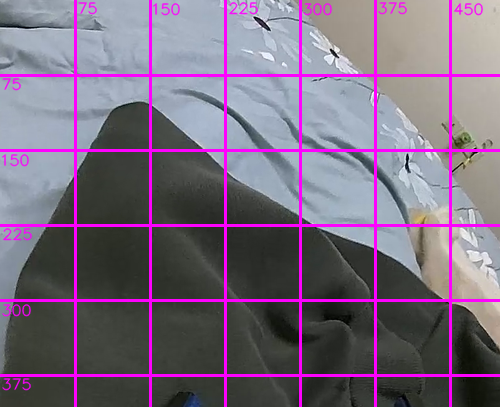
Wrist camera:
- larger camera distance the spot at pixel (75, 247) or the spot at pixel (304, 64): spot at pixel (304, 64)
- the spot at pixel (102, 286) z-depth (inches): 5
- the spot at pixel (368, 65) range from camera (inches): 73
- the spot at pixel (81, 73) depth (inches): 13
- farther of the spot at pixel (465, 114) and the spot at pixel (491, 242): spot at pixel (465, 114)
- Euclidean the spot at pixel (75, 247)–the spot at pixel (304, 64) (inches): 27
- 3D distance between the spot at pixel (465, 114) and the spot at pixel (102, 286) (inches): 77
